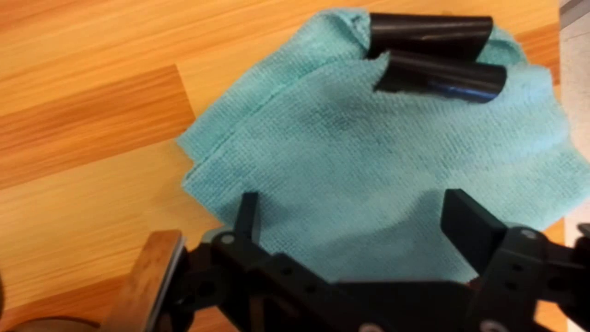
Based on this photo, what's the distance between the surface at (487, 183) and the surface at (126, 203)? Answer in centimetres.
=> 17.3
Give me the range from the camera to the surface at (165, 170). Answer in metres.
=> 0.162
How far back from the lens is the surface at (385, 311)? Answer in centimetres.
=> 8.3
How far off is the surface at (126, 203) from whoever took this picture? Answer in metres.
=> 0.165
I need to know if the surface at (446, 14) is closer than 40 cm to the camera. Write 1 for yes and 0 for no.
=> 1
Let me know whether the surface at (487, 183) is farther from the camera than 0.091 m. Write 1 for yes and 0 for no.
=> 1
